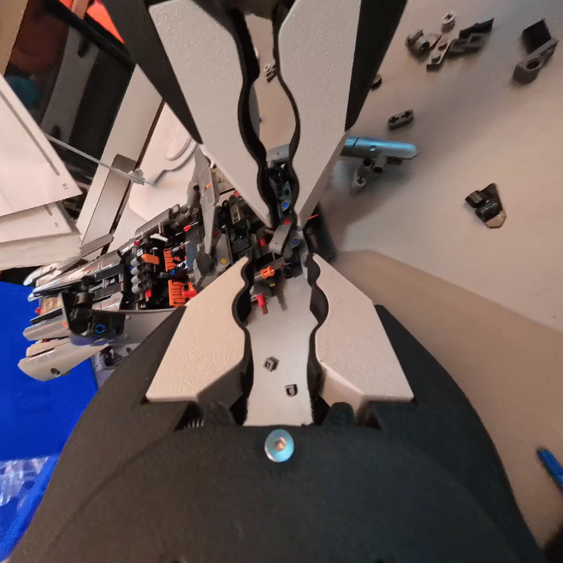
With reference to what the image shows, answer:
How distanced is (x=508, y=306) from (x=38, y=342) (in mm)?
344

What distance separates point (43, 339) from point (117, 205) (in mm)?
257

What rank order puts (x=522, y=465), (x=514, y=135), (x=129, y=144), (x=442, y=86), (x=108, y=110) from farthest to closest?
(x=108, y=110)
(x=129, y=144)
(x=442, y=86)
(x=514, y=135)
(x=522, y=465)

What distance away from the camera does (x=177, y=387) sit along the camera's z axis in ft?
0.211

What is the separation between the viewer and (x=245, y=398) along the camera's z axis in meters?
0.188

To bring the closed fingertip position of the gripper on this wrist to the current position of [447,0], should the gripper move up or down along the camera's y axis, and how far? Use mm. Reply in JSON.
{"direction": "up", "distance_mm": 171}

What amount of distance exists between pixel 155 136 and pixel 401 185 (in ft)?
1.159

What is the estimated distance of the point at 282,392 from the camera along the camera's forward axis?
0.176 metres

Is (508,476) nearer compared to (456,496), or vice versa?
(456,496)

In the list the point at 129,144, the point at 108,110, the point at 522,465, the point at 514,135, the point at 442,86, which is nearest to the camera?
the point at 522,465

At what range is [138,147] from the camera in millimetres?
378

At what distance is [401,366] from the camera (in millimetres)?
70

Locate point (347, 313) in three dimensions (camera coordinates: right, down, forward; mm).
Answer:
(25, 12, 90)

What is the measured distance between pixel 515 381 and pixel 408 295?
0.061 m

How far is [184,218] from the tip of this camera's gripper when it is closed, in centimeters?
10.4

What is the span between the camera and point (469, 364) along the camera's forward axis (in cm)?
12.3

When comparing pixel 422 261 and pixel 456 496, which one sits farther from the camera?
pixel 422 261

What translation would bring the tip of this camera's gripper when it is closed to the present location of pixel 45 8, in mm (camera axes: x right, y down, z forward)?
(-767, -872, 617)

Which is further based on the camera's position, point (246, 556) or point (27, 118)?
point (27, 118)

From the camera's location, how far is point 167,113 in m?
0.332

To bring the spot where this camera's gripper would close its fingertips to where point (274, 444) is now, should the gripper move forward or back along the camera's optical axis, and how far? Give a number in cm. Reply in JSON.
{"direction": "back", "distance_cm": 10.0}

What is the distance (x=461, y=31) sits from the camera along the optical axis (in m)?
0.145

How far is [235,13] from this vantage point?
0.269ft

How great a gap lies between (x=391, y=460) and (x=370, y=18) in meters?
0.117

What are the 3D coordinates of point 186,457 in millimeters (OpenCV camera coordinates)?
(-19, 35, 47)

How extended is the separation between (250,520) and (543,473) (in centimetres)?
14.3

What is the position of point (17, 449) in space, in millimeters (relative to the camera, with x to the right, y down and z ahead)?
(-249, 158, 222)
